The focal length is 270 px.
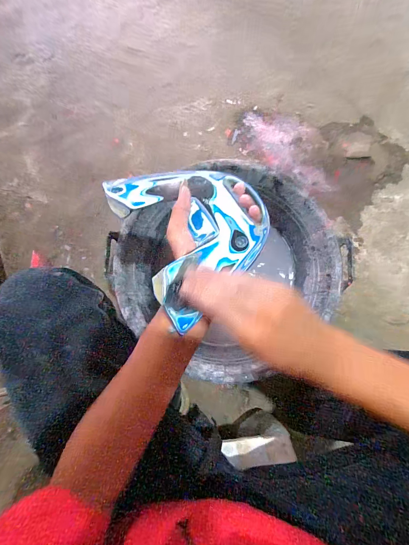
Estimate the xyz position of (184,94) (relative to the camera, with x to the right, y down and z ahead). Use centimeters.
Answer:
(-6.7, -59.0, 88.8)

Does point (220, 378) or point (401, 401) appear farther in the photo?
point (220, 378)

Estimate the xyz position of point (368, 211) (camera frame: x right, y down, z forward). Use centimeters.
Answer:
(48.9, -18.2, 80.0)

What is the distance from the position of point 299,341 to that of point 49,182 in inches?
33.77

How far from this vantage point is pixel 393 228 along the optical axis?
2.547 ft

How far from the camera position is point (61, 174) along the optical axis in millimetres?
811

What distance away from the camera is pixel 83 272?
0.740 meters

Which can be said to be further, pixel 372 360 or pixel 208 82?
pixel 208 82

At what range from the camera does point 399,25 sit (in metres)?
0.882

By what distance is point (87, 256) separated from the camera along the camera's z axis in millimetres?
760

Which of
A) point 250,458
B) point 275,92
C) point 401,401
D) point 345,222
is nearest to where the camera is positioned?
point 401,401

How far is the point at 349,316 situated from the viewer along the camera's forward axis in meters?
0.687

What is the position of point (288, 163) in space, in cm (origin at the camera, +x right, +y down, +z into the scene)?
(26.5, -34.4, 84.2)

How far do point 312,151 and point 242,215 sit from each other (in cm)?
64.1

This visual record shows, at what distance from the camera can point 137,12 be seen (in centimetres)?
95.2

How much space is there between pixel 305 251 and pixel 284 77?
654 millimetres

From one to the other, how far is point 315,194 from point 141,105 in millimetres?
620

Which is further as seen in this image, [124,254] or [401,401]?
[124,254]

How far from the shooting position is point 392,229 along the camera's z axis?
776mm

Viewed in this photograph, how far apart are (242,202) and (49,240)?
641 mm

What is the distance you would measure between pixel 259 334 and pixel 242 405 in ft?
1.566

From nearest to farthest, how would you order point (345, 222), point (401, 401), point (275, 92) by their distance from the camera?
point (401, 401)
point (345, 222)
point (275, 92)

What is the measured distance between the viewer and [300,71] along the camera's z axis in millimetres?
897
